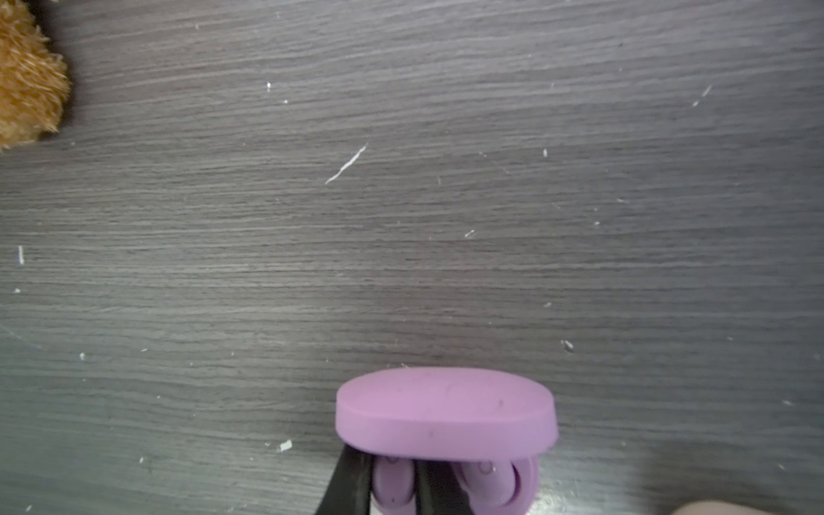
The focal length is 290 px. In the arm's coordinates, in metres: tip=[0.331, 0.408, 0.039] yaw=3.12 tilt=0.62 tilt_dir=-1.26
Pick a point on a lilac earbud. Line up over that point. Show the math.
Lilac earbud: at (392, 488)
Spot straight below the gripper: (403, 400)
Gap right in the picture ≈ 0.006 m, ignoring height (the point only appears left of the landing spot because of the viewpoint)
Gap up in the picture ≈ -0.005 m
Picture right, in the arm's axes = (cos(yaw), sin(yaw)) = (cos(3.12), sin(3.12)) = (-1.000, 0.022)
Picture up, in the arm's axes = (-sin(yaw), cos(yaw)) = (-0.022, -1.000)
Move = gap right · picture right + gap up · picture up = 0.006 · (-1.000, 0.022) + (-0.005) · (-0.022, -1.000) = (-0.006, 0.005) m
Target = tip + move = (0.331, 0.408) + (-0.006, 0.005) = (0.325, 0.413) m
Length of the move = √((-0.006)² + 0.005²) = 0.008 m
Lined up already (within 0.02 m)? 0.008 < 0.02, so yes
